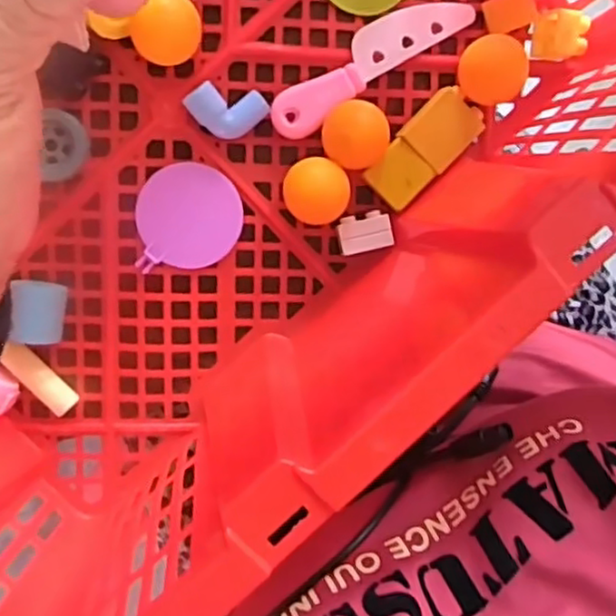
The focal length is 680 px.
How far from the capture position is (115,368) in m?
0.395

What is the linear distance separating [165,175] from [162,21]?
0.079 m

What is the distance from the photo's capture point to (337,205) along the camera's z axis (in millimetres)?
374

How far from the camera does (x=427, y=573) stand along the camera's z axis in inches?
11.51

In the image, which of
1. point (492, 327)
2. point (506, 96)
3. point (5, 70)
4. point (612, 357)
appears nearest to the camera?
point (5, 70)

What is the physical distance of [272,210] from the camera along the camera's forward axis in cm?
39.0

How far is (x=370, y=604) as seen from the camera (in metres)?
0.282

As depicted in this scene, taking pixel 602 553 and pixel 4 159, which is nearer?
pixel 4 159

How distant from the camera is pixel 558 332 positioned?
0.448 meters

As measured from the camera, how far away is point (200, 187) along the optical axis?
378 mm

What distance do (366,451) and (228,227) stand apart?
0.179m

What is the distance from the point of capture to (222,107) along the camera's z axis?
1.206 feet

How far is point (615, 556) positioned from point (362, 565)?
0.106 meters

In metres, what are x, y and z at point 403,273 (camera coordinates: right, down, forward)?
(0.055, -0.020, 0.388)

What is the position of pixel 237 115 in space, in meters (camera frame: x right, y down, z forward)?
(-0.039, -0.105, 0.369)

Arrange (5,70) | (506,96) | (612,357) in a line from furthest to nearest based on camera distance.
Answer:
1. (612,357)
2. (506,96)
3. (5,70)

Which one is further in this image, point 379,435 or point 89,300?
point 89,300

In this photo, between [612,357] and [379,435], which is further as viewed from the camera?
[612,357]

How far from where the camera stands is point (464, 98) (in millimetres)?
378

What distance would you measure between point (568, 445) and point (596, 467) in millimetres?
19

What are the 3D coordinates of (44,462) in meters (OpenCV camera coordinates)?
(-0.153, 0.090, 0.400)

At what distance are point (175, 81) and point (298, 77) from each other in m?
0.069

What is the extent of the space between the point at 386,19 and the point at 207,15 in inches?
3.97
